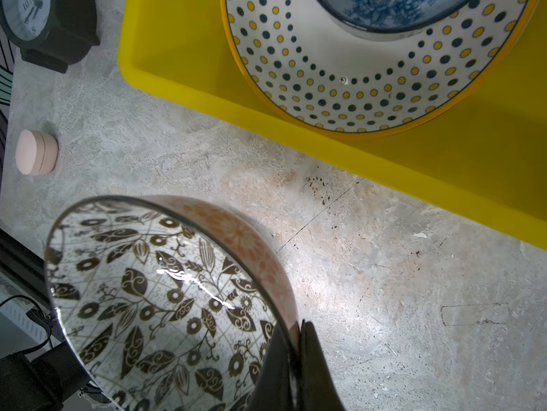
Input: Please estimate how far the point at column 383, row 318 lies from the point at column 398, row 352.
a) 5.4 cm
b) 3.6 cm
Output: b
Input: From where the camera sits, does the point at column 398, row 352 lie nearer than the black-and-white bowl near column 154, row 295?
a) Yes
b) No
Output: b
Input: how far away is the point at column 401, row 357 from the camera in this shot
a) 40.7 cm
b) 22.6 cm
c) 131.4 cm
d) 73.1 cm
Output: b
Input: Need the closer of the point at column 251, row 41 and the point at column 383, row 318 to the camera.
a) the point at column 383, row 318
b) the point at column 251, row 41
Output: b
Input: How distant is the black-and-white bowl near column 154, row 295 from the point at column 532, row 296?
a) 61.9 cm
b) 129.7 cm
c) 29.5 cm
d) 271.9 cm
Output: c
Input: camera to the point at column 355, row 232 distance pls
a) 33.5 cm
b) 49.5 cm
c) 22.6 cm
d) 73.2 cm
Output: c
Input: If I drew a straight line from the point at column 251, row 41 to the point at column 355, row 232, how long would it be?
a) 18.3 cm
b) 11.5 cm
Output: a
Input: Range to the point at column 532, row 296?
a) 18.1 cm
b) 9.8 cm
c) 5.3 cm
Output: a
